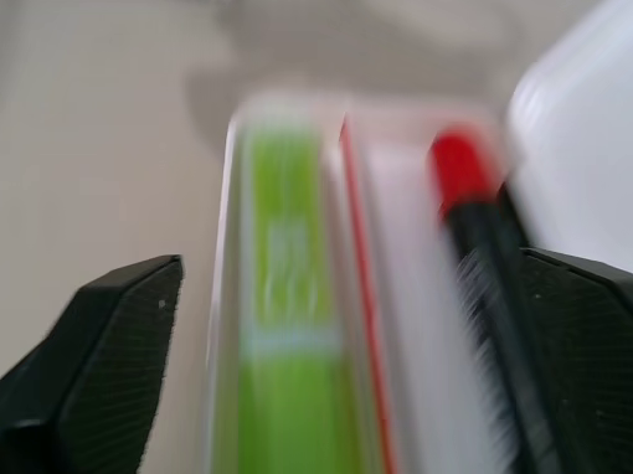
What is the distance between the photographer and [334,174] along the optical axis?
166 mm

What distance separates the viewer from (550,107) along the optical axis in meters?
0.17

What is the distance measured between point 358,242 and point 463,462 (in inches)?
2.65

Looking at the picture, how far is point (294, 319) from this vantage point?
0.411ft

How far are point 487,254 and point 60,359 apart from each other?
115 millimetres

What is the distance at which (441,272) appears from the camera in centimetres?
15.9

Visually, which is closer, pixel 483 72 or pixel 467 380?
pixel 467 380

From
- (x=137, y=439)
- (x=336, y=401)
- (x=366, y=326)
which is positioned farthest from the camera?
(x=366, y=326)

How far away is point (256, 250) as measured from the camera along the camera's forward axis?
0.14m

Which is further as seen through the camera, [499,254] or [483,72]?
[483,72]

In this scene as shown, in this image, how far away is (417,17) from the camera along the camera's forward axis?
0.25 m

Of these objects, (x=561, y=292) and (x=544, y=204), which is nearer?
(x=561, y=292)

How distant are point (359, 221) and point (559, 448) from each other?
0.08 meters

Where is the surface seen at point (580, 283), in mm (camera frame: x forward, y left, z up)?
(81, -44, -8)

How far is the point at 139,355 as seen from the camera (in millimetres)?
77

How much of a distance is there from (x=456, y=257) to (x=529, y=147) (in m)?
0.05

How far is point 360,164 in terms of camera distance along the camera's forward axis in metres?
0.17

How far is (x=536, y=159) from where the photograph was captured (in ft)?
0.54

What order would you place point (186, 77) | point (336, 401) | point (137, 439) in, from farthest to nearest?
point (186, 77) > point (336, 401) > point (137, 439)

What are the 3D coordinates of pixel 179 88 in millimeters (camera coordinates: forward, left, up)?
(205, 58, 62)

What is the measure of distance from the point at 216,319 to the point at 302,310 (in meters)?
0.03

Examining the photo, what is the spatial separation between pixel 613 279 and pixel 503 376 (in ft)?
0.18

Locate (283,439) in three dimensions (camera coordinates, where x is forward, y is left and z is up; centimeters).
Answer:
(10.9, 0.7, -4.6)
